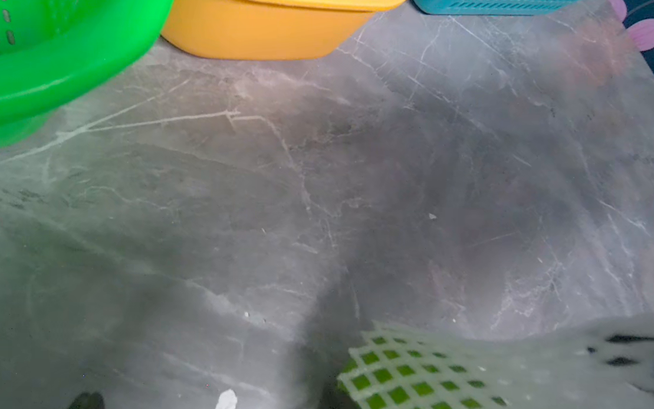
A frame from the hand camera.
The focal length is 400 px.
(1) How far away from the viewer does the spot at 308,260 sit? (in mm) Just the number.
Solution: 218
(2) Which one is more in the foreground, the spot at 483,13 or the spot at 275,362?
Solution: spot at 275,362
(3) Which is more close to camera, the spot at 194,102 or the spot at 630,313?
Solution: spot at 194,102
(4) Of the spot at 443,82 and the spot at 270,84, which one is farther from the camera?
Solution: spot at 443,82
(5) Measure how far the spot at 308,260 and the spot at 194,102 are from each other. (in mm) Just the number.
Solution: 102
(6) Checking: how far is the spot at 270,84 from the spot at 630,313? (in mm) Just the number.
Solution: 330
